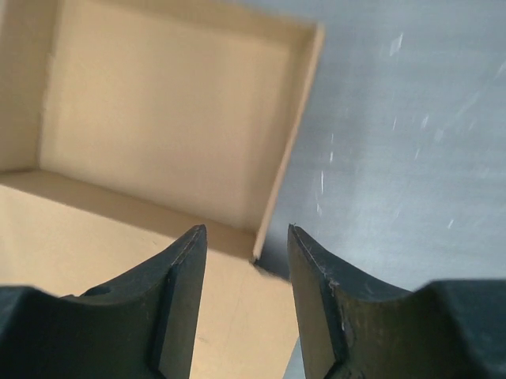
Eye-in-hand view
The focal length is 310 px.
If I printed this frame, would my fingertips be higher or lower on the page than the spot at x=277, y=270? higher
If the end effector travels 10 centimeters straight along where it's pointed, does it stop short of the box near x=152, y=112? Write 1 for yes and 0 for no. 1
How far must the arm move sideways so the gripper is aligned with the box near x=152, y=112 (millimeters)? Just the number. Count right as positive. -93
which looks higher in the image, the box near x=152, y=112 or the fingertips the box near x=152, y=112
